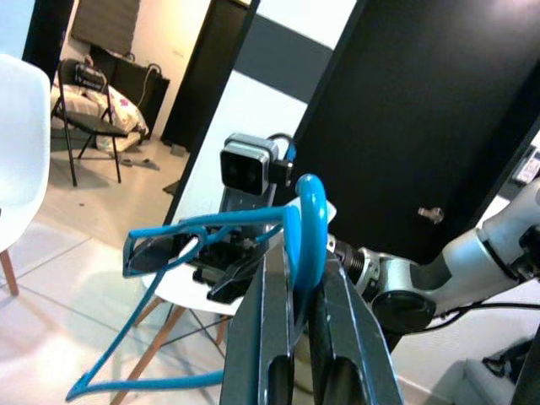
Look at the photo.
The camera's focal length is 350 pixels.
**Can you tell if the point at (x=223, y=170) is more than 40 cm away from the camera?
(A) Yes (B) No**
(B) No

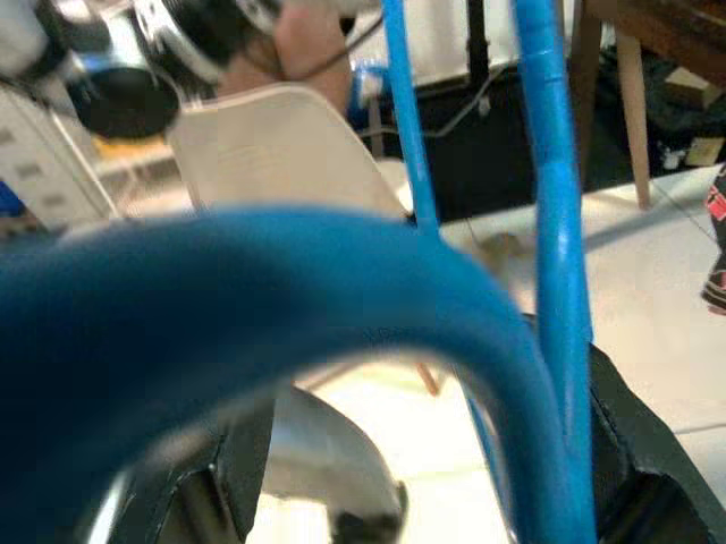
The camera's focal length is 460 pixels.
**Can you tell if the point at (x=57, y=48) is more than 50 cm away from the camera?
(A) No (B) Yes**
(A) No

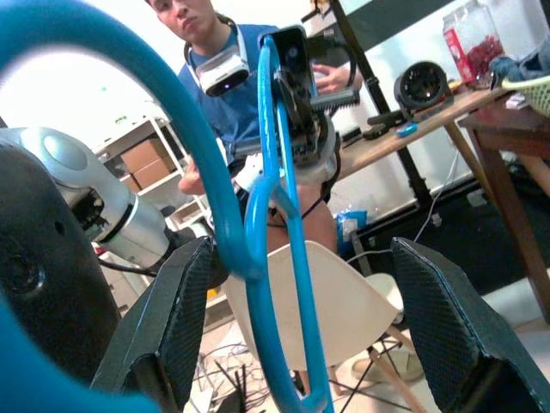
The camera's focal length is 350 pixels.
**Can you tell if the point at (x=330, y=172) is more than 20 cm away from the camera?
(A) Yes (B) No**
(A) Yes

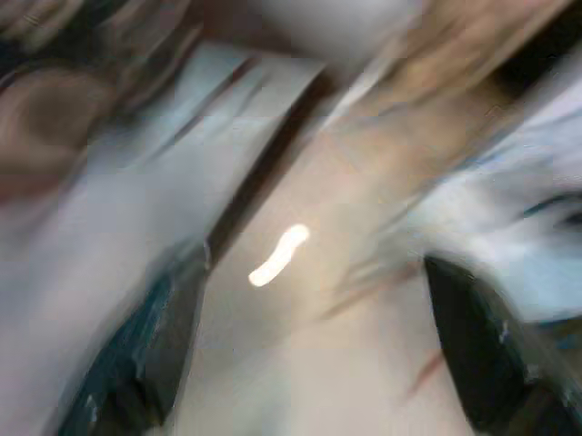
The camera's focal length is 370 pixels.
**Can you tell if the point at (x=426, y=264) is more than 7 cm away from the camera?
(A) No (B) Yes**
(B) Yes

